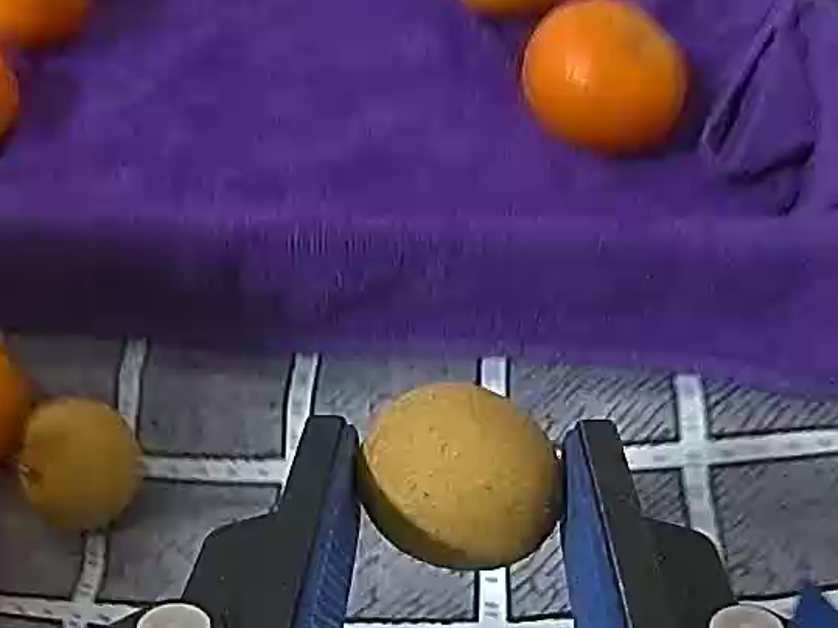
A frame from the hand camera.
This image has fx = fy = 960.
If the orange seen at [600, 76] and the pale yellow fruit seen at [462, 482] were towed in a line straight toward the camera, would the pale yellow fruit seen at [462, 482] be in front?
yes

A shout from the camera bounces off each object. Which of the pale yellow fruit seen at [462, 482] or the orange seen at [600, 76] sends its echo back quicker?
the pale yellow fruit

Scanning the photo bottom row first and moving up, which gets encountered later, the pale yellow fruit seen at [462, 482] or the orange seen at [600, 76]?
the orange

